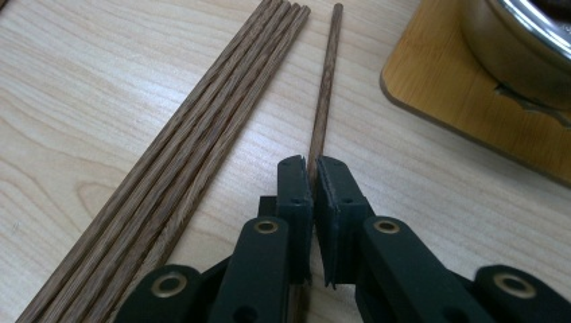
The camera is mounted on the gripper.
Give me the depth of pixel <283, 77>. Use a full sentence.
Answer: From the viewpoint of this photo, pixel <283, 77> is 0.133 metres away.
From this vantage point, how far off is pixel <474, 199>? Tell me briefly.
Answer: Measured from the camera, pixel <474, 199> is 0.116 metres away.
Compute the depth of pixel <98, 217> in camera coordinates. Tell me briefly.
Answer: Pixel <98, 217> is at a depth of 0.111 metres.
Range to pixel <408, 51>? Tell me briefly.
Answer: The camera is separated from pixel <408, 51> by 0.132 metres.
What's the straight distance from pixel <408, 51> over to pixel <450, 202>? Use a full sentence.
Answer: The actual distance between pixel <408, 51> and pixel <450, 202> is close to 0.069 metres.
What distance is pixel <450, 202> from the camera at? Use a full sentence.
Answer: From the look of it, pixel <450, 202> is 0.115 metres from the camera.
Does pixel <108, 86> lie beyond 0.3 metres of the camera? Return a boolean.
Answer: False
